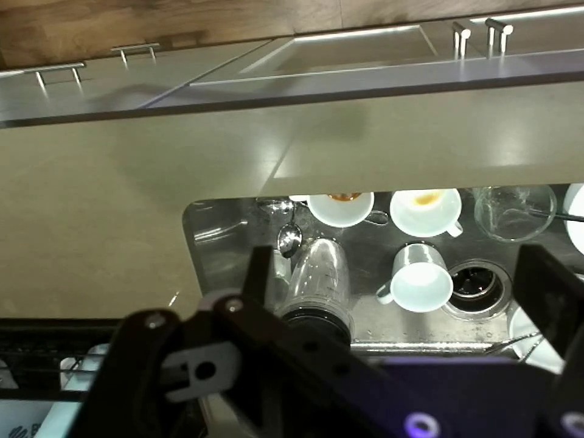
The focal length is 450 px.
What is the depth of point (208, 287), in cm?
57.0
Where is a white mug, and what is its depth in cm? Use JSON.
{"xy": [418, 288], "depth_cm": 66.1}
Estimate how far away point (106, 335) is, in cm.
57.8
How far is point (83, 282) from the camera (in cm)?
56.6
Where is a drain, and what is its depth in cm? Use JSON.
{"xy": [480, 298], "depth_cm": 74.5}
